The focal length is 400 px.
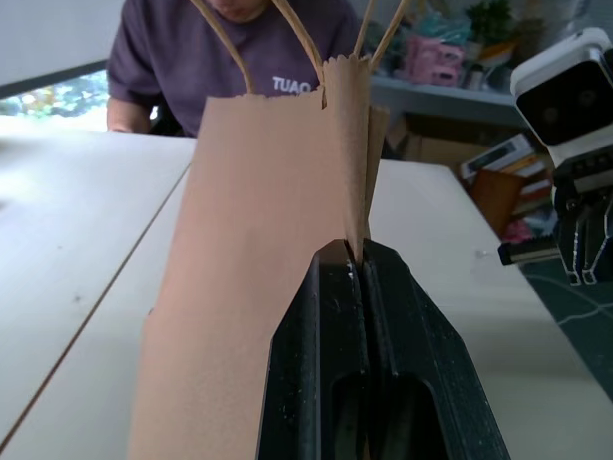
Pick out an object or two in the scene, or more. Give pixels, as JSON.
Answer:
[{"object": "paper bag", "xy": [259, 248]}]

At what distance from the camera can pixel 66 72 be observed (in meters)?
1.015

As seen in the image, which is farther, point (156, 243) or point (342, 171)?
point (156, 243)

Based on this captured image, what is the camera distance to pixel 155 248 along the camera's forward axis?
37.9 centimetres

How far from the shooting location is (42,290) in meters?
0.315

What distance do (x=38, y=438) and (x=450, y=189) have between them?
53.6 cm

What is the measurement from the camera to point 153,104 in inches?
35.15

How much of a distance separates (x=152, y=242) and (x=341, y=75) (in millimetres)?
338

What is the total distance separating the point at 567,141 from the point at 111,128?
0.849m

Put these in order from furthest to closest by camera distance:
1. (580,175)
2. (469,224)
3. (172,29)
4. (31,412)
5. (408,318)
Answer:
(172,29), (469,224), (31,412), (580,175), (408,318)

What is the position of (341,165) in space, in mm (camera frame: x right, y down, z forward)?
(8, -15, 90)

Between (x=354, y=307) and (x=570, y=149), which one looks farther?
(x=570, y=149)

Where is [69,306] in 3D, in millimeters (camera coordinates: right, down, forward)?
(-184, 59, 303)

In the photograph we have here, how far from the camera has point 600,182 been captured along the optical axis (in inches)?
7.23

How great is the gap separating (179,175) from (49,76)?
0.729 metres

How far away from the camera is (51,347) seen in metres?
0.270

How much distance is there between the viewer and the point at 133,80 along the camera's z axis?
845 mm

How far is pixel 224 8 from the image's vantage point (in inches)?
26.48
